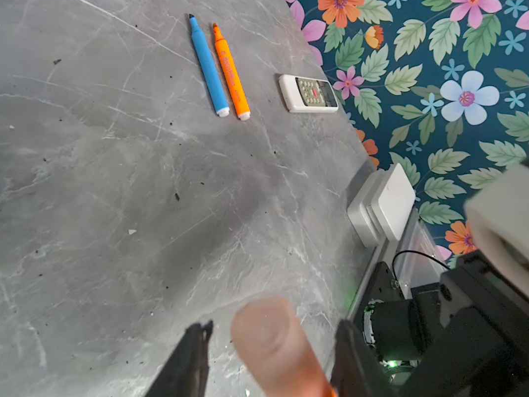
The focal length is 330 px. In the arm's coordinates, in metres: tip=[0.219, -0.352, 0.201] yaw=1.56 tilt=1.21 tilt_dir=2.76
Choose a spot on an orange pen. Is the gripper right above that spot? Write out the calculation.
Orange pen: at (221, 44)
Going straight down, the gripper lands at: (61, 374)
Error right in the image ≈ 0.069 m
Error up in the image ≈ 0.320 m
Image right, in the arm's axes = (cos(yaw), sin(yaw)) = (cos(1.56), sin(1.56)) = (0.011, 1.000)
Image up, in the arm's axes = (-sin(yaw), cos(yaw)) = (-1.000, 0.011)
Move = error right × image right + error up × image up = 0.069 × (0.011, 1.000) + 0.320 × (-1.000, 0.011) = (-0.319, 0.073) m
New position = tip + move = (0.219, -0.352) + (-0.319, 0.073) = (-0.100, -0.279) m
Distance to move = √((-0.319)² + 0.073²) = 0.327 m
Lined up (within 0.02 m)? 0.327 ≥ 0.02, so no
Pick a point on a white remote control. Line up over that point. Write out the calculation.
White remote control: at (307, 94)
Going straight down, the gripper lands at: (61, 374)
Error right in the image ≈ 0.223 m
Error up in the image ≈ 0.338 m
Image right, in the arm's axes = (cos(yaw), sin(yaw)) = (cos(1.56), sin(1.56)) = (0.011, 1.000)
Image up, in the arm's axes = (-sin(yaw), cos(yaw)) = (-1.000, 0.011)
Move = error right × image right + error up × image up = 0.223 × (0.011, 1.000) + 0.338 × (-1.000, 0.011) = (-0.336, 0.227) m
New position = tip + move = (0.219, -0.352) + (-0.336, 0.227) = (-0.117, -0.125) m
Distance to move = √((-0.336)² + 0.227²) = 0.405 m
Lined up to begin with (within 0.02 m)? 0.405 ≥ 0.02, so no
